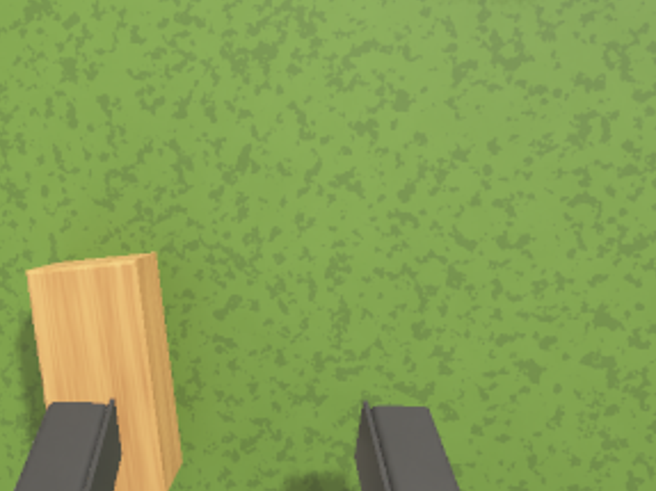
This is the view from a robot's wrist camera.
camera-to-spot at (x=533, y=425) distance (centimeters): 16
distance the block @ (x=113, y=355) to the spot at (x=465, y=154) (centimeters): 10
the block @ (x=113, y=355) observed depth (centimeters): 13
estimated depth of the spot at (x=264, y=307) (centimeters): 15
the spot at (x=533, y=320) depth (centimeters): 16
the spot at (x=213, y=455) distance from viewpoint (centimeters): 16
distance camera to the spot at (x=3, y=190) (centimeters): 15
